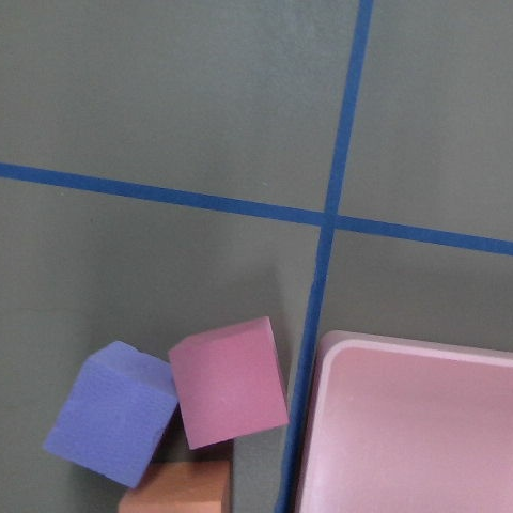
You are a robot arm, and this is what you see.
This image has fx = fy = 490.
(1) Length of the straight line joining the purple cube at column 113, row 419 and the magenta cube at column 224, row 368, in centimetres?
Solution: Approximately 7.1 centimetres
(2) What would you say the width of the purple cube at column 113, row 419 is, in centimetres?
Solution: Approximately 5.8 centimetres
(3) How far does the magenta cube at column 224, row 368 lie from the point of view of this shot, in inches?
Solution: Approximately 11.5 inches
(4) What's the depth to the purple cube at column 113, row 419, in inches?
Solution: Approximately 11.3 inches
